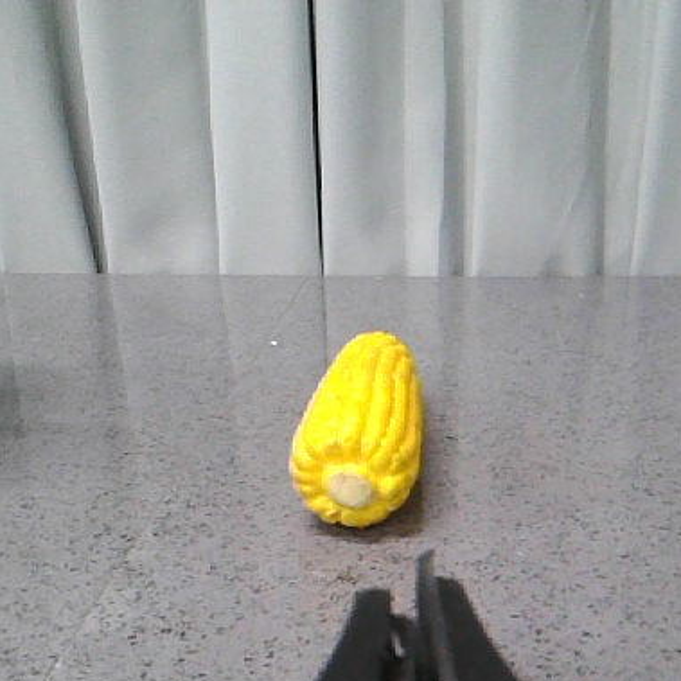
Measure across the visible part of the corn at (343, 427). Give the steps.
Actual span ≈ 5.1 cm
Endpoints: (296, 425), (422, 432)
Span in pixels = sqrt((422 - 296)^2 + (432 - 425)^2) = 126 px
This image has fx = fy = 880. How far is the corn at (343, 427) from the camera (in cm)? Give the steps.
Depth = focal length * actual span / span in pixels = 880 * 5.1 / 126 = 35.6 cm
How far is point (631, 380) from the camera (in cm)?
51.7
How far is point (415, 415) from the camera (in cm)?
37.8
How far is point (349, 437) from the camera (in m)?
0.333
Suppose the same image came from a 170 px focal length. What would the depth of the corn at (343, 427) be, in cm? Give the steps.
Depth = focal length * actual span / span in pixels = 170 * 5.1 / 126 = 6.9 cm
